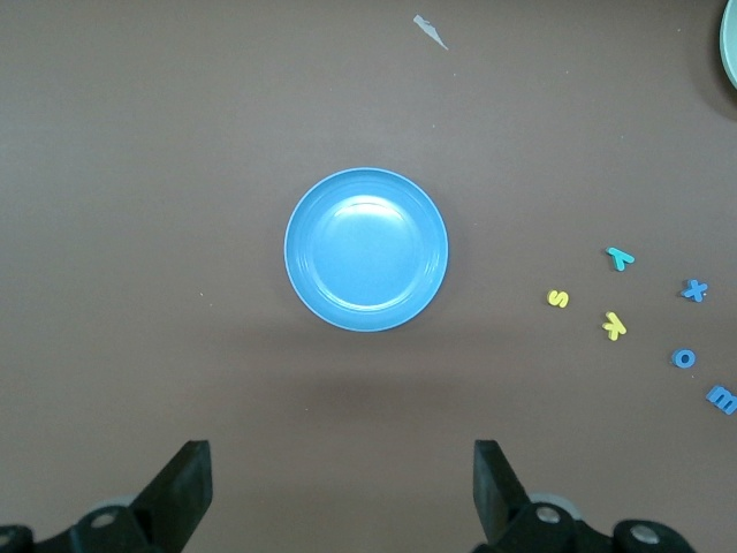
Question: camera to the blue plate at pixel <366, 249> distance pls
Answer: 555 millimeters

Question: Give me the range from the camera to the point at <717, 389>.
Answer: 572 millimeters

Question: camera to the point at <641, 146> distance pls
Answer: 543 millimeters

Question: the camera and the point at <158, 247> less than 1000 millimeters apart?
Answer: Yes

Question: How far back from the lens is the point at <77, 532>?
Answer: 99 millimeters

Question: In three-dimensional space, how far apart are the point at <158, 247> and the blue plate at pixel <366, 249>?
Answer: 266 millimeters

Question: What's the range from the camera to the point at <85, 82>?
Answer: 543 millimeters

